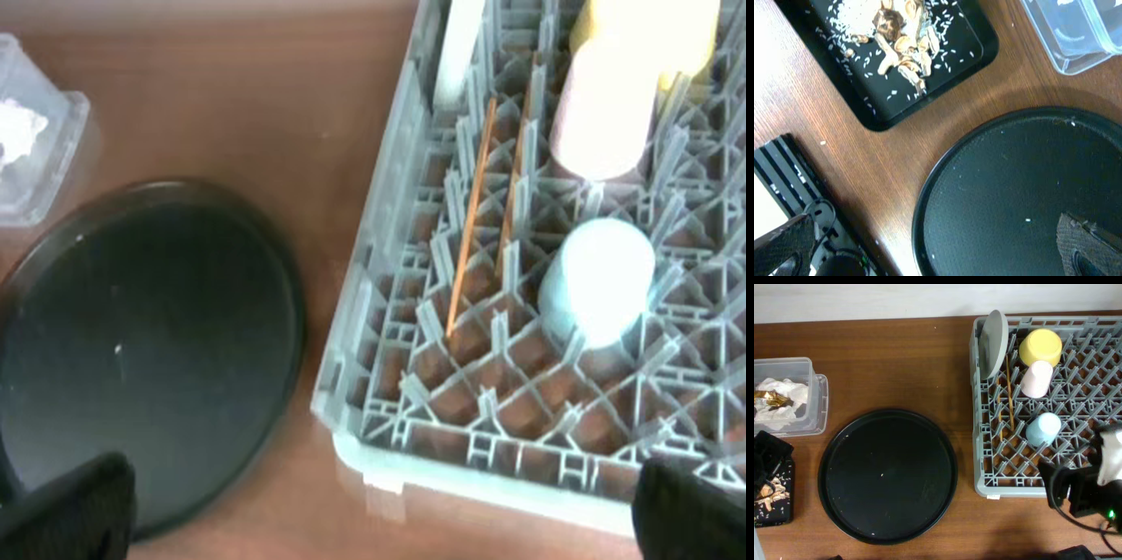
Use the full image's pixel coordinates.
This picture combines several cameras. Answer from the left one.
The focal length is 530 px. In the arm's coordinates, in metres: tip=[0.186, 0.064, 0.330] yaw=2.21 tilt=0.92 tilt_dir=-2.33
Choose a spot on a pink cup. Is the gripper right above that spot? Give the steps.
Pink cup: pixel (612, 106)
Going straight down, the gripper lands at: (478, 540)
Gap right in the image ≈ 0.120 m
Gap up in the image ≈ 0.271 m
Image right, in the arm's axes = (cos(yaw), sin(yaw)) = (cos(2.21), sin(2.21)) = (-0.597, 0.803)
Image up, in the arm's axes = (-sin(yaw), cos(yaw)) = (-0.803, -0.597)
Move = gap right × image right + gap up × image up = 0.120 × (-0.597, 0.803) + 0.271 × (-0.803, -0.597) = (-0.289, -0.065) m
Target = tip + move = (0.186, 0.064) + (-0.289, -0.065) = (-0.103, -0.001) m
Length of the move = √((-0.289)² + (-0.065)²) = 0.296 m
Lined up (within 0.02 m)? 0.296 ≥ 0.02, so no
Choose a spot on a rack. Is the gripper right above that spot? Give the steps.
Rack: pixel (352, 438)
Going straight down, the gripper lands at: (478, 540)
Gap right in the image ≈ -0.089 m
Gap up in the image ≈ 0.070 m
Image right, in the arm's axes = (cos(yaw), sin(yaw)) = (cos(2.21), sin(2.21)) = (-0.597, 0.803)
Image up, in the arm's axes = (-sin(yaw), cos(yaw)) = (-0.803, -0.597)
Move = gap right × image right + gap up × image up = -0.089 × (-0.597, 0.803) + 0.070 × (-0.803, -0.597) = (-0.003, -0.113) m
Target = tip + move = (0.186, 0.064) + (-0.003, -0.113) = (0.183, -0.049) m
Length of the move = √((-0.003)² + (-0.113)²) = 0.113 m
Lined up (within 0.02 m)? 0.113 ≥ 0.02, so no
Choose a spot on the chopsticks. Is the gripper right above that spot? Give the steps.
Chopsticks: pixel (471, 211)
Going straight down, the gripper lands at: (478, 540)
Gap right in the image ≈ 0.015 m
Gap up in the image ≈ 0.263 m
Image right, in the arm's axes = (cos(yaw), sin(yaw)) = (cos(2.21), sin(2.21)) = (-0.597, 0.803)
Image up, in the arm's axes = (-sin(yaw), cos(yaw)) = (-0.803, -0.597)
Move = gap right × image right + gap up × image up = 0.015 × (-0.597, 0.803) + 0.263 × (-0.803, -0.597) = (-0.220, -0.145) m
Target = tip + move = (0.186, 0.064) + (-0.220, -0.145) = (-0.034, -0.081) m
Length of the move = √((-0.220)² + (-0.145)²) = 0.263 m
Lined up (within 0.02 m)? 0.263 ≥ 0.02, so no
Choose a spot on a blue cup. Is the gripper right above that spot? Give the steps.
Blue cup: pixel (600, 280)
Going straight down, the gripper lands at: (478, 540)
Gap right in the image ≈ 0.094 m
Gap up in the image ≈ 0.147 m
Image right, in the arm's axes = (cos(yaw), sin(yaw)) = (cos(2.21), sin(2.21)) = (-0.597, 0.803)
Image up, in the arm's axes = (-sin(yaw), cos(yaw)) = (-0.803, -0.597)
Move = gap right × image right + gap up × image up = 0.094 × (-0.597, 0.803) + 0.147 × (-0.803, -0.597) = (-0.174, -0.012) m
Target = tip + move = (0.186, 0.064) + (-0.174, -0.012) = (0.012, 0.052) m
Length of the move = √((-0.174)² + (-0.012)²) = 0.174 m
Lined up (within 0.02 m)? 0.174 ≥ 0.02, so no
